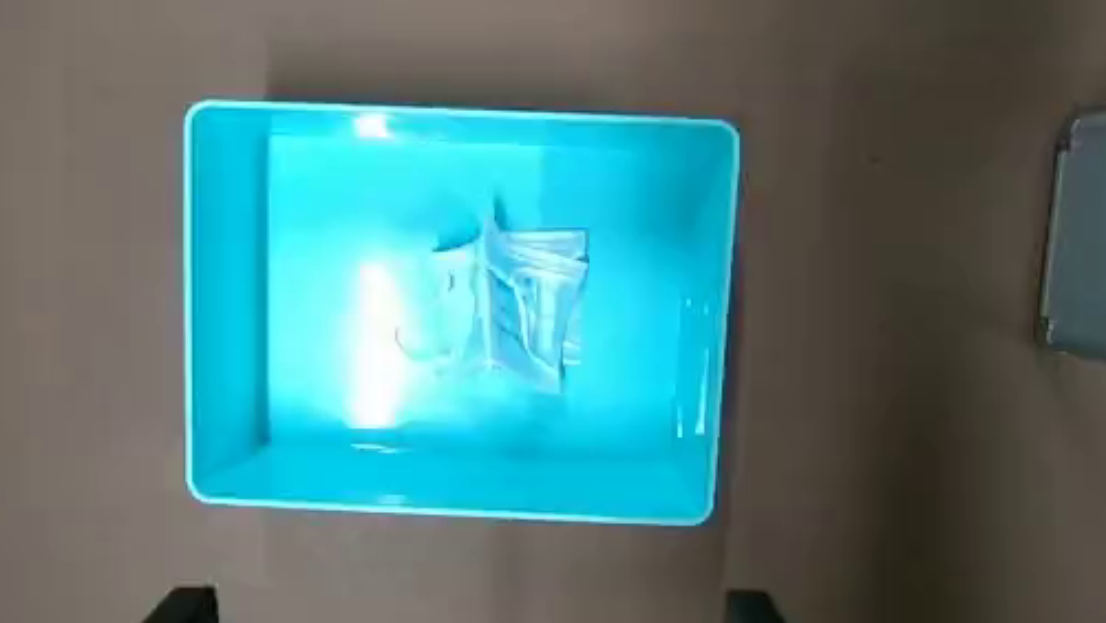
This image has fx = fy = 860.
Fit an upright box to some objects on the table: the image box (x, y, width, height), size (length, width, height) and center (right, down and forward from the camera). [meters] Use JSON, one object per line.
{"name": "blue plastic tray", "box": [185, 102, 555, 422], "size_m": [0.325, 0.246, 0.087], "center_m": [-0.058, -0.002, 0.557]}

